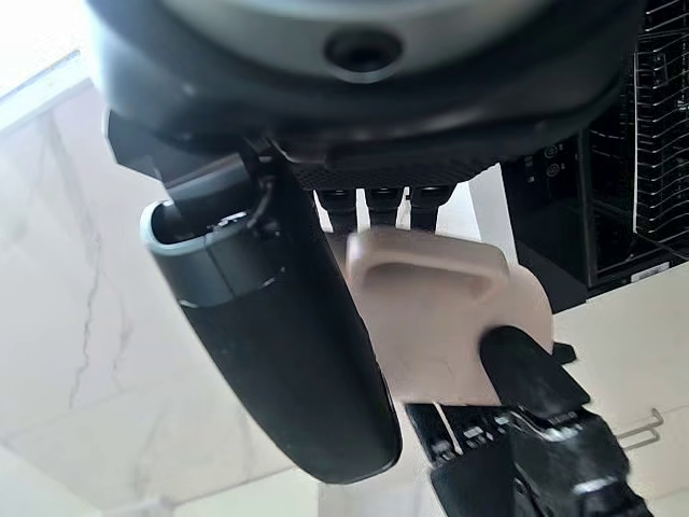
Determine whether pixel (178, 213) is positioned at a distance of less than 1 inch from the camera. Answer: no
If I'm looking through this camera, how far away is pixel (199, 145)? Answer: around 56 millimetres
